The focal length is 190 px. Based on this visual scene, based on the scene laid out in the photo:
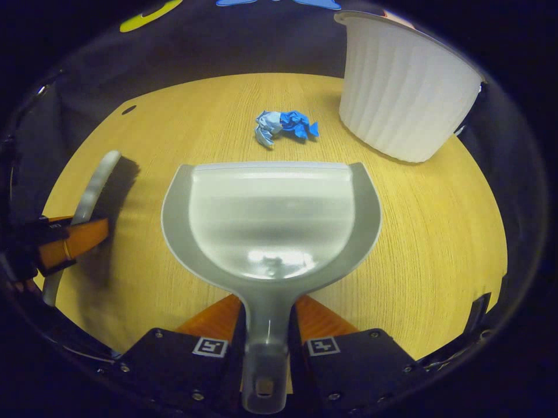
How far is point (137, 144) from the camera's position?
251 millimetres

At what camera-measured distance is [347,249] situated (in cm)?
15.3

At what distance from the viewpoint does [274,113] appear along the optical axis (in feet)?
0.733

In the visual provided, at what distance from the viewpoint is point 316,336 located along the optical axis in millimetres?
76

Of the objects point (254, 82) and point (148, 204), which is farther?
point (254, 82)

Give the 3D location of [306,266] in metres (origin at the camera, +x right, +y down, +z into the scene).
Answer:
(0.025, 0.057, 0.153)

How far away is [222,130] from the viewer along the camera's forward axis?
258mm

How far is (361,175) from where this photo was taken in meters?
0.173

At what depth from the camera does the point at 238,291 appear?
123 mm

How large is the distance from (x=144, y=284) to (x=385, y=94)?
1.222 ft

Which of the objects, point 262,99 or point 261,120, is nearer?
point 261,120

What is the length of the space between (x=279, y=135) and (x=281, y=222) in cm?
15.8

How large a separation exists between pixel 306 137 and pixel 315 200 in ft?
0.381

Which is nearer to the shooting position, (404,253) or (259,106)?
(404,253)

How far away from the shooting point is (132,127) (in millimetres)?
282

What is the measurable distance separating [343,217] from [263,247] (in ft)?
0.268

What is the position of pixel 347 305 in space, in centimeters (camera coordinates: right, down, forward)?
(6.7, 10.3, 14.7)

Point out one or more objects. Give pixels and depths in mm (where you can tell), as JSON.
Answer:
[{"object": "crumpled blue trash", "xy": [286, 125], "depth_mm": 235}, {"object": "garbage bin", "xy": [403, 87]}, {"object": "dustpan", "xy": [271, 223], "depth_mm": 172}]
